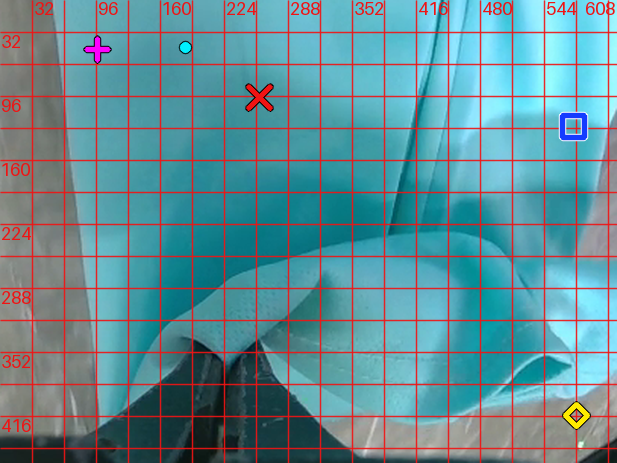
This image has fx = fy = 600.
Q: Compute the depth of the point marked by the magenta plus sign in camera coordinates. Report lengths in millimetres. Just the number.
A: 154
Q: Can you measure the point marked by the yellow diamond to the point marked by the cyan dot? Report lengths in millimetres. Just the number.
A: 385
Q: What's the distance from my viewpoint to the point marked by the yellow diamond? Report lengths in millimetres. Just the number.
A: 424
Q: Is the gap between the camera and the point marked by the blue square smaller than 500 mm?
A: Yes.
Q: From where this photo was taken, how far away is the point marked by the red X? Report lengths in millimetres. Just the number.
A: 182
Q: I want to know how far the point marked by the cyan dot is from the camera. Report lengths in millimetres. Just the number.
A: 165
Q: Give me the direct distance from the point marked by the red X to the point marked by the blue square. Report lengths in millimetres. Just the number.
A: 138
